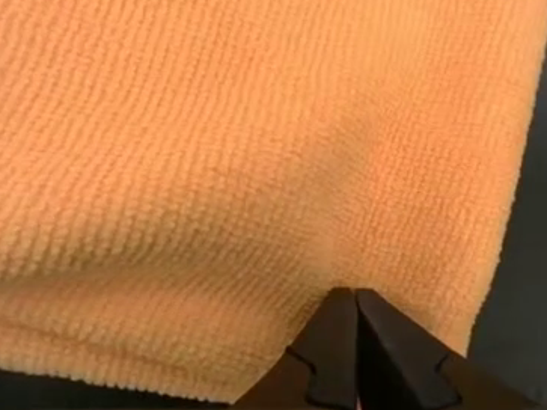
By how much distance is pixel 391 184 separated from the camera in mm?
116

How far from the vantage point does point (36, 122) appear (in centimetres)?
9.2

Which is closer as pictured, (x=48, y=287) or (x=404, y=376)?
(x=404, y=376)

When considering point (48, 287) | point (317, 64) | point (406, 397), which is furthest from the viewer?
point (317, 64)

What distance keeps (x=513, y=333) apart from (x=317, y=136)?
76 mm

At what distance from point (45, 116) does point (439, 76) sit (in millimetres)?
90

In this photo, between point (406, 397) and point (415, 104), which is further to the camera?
point (415, 104)

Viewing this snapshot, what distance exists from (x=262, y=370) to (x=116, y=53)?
7.1 cm

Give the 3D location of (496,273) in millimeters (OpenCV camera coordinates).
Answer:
(60, 18, 125)

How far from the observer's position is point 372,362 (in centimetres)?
8.2

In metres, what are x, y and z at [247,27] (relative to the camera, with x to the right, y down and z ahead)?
(-0.005, -0.038, 0.107)

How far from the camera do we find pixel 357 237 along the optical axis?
0.112 m

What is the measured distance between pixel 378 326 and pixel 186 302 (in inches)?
1.56

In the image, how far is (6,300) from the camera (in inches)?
3.54

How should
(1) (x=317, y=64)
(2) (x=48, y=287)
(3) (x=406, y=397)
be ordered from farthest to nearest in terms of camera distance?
(1) (x=317, y=64)
(2) (x=48, y=287)
(3) (x=406, y=397)

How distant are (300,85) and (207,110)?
0.072ft

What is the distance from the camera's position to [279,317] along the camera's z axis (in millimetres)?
105

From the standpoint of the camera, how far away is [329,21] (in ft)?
0.373

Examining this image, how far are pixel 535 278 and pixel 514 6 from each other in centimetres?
7.2

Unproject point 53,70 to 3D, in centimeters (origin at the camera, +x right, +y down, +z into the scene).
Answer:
(-4.0, -2.5, 9.4)

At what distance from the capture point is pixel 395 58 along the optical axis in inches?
4.72

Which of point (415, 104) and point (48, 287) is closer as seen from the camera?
point (48, 287)

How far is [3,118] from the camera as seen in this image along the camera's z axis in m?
0.091
